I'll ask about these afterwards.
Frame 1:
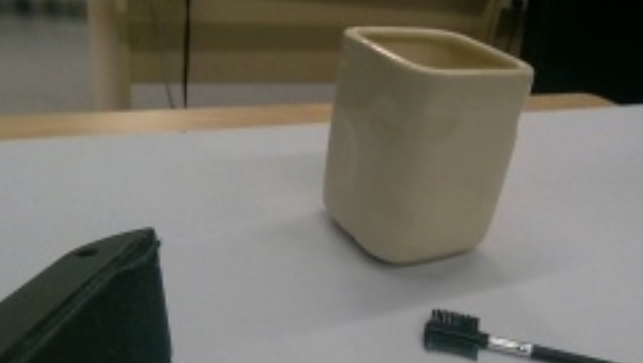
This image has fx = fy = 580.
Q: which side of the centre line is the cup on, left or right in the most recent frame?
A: right
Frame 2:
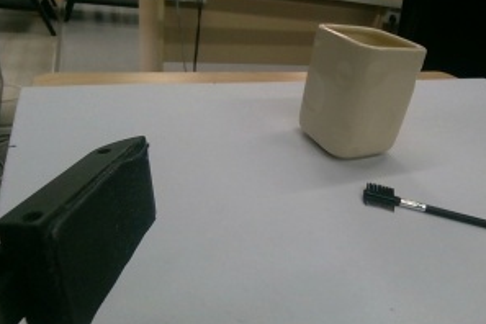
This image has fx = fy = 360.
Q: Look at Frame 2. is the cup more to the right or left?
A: right
